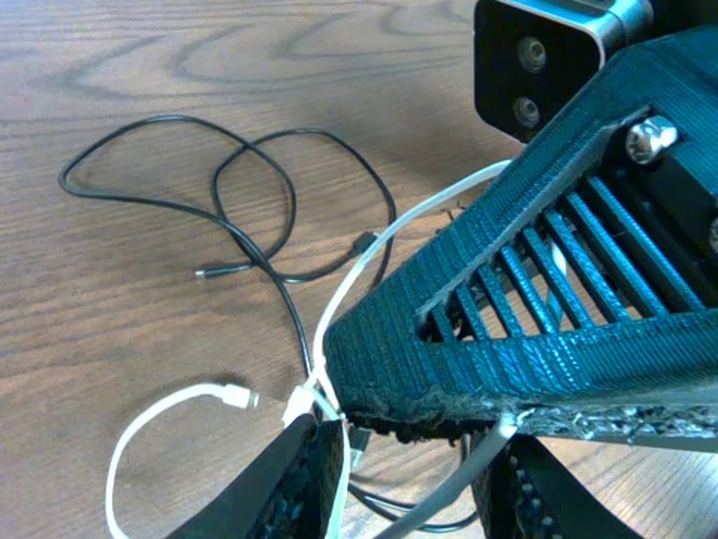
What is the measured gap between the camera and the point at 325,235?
0.441m

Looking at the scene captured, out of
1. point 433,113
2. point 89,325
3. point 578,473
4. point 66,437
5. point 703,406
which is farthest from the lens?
point 433,113

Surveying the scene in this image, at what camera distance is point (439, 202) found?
485 mm

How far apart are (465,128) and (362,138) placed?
0.411ft

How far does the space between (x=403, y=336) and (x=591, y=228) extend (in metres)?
0.036

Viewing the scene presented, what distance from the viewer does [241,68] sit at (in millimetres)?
492

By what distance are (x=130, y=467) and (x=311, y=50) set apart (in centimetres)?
42.3

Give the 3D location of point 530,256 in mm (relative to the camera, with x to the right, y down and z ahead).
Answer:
(29, -2, 81)

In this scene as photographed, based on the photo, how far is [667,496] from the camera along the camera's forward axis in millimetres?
419

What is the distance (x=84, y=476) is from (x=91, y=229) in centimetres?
17.9

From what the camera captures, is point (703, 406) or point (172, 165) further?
point (172, 165)

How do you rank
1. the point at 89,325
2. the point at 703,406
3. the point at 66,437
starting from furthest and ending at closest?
the point at 89,325
the point at 66,437
the point at 703,406

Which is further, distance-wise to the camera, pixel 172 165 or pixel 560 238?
pixel 172 165

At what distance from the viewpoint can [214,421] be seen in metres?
0.362

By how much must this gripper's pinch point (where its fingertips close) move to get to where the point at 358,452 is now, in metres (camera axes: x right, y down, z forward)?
(-0.008, 0.103, 0.269)

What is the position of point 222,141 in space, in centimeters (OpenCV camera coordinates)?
(-12.2, -11.6, 45.4)

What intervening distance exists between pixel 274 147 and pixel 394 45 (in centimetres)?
20.9

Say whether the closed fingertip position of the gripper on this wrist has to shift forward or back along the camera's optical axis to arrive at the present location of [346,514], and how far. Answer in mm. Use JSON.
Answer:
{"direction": "forward", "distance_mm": 262}

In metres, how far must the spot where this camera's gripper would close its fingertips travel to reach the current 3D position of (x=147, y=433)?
0.308

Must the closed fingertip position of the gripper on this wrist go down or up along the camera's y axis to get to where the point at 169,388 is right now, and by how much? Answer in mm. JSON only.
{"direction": "down", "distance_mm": 52}

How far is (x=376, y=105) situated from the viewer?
0.516 meters

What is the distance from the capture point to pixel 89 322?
36.9 cm

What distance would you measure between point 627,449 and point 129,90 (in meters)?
0.559

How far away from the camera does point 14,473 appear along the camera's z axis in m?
0.325

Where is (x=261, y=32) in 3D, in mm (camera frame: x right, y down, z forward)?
(-100, -247, 517)

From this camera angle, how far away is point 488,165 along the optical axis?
0.522 m

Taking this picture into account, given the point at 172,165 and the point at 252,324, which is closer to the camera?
the point at 252,324
